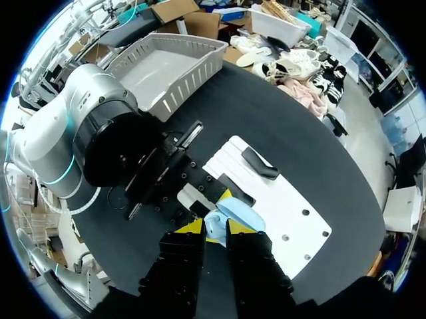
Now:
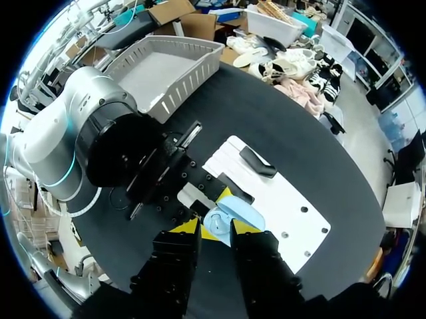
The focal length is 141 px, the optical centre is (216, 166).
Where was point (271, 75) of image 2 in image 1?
[274, 75]
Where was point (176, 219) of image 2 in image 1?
[175, 220]
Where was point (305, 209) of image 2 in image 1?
[307, 212]
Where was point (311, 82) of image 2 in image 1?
[314, 83]
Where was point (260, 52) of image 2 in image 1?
[264, 52]
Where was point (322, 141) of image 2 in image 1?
[325, 142]
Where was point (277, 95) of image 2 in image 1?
[280, 95]
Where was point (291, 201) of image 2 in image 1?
[293, 203]
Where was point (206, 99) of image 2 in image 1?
[208, 98]
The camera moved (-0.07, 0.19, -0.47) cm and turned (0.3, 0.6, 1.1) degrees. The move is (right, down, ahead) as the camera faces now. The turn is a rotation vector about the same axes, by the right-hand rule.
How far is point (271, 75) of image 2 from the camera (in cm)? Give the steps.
In image 1: (274, 75)
Lens distortion: too large to triangulate
Estimated depth ≈ 51.5 cm
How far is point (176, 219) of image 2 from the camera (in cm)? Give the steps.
In image 1: (175, 220)
Lens distortion: too large to triangulate
Estimated depth ≈ 13.0 cm
